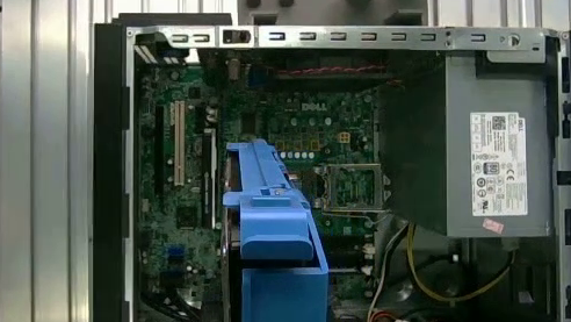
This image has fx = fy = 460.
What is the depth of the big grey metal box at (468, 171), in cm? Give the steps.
Actual size: about 13.8 cm
Opposite edges: (468, 52), (468, 236)
Apparent size = 236 - 52 = 184 px
Distance from the camera = focal length * actual size / apparent size = 460 * 13.8 / 184 = 34.5 cm
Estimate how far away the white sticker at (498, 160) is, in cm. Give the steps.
Actual size: about 7.7 cm
Opposite edges: (497, 113), (500, 216)
Apparent size = sqrt((500 - 497)^2 + (216 - 113)^2) = 103 px
Distance from the camera = focal length * actual size / apparent size = 460 * 7.7 / 103 = 34.4 cm
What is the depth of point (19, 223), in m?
0.492
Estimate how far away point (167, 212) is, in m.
0.476
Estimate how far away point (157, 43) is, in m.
0.346
